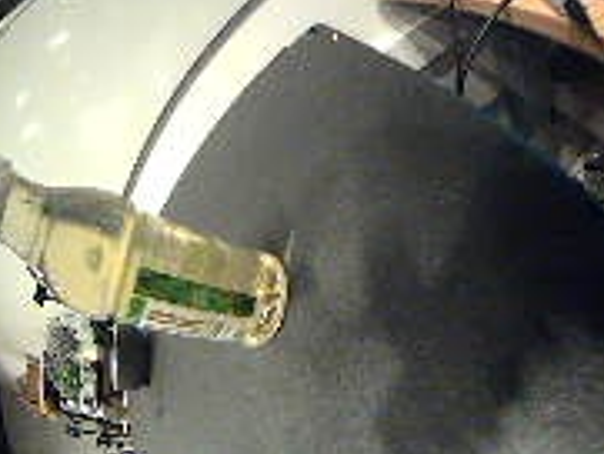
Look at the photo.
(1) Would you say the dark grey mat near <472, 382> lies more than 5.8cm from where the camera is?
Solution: Yes.
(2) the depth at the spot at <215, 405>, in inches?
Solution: 8.6in or so.
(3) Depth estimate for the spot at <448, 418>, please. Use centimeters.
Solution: Estimated at 8.0cm.
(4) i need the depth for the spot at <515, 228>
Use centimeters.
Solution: Roughly 8.5cm from the viewpoint.
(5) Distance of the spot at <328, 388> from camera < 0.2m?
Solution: Yes.
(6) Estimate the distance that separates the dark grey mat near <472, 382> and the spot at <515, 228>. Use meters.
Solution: Best guess: 0.070m.
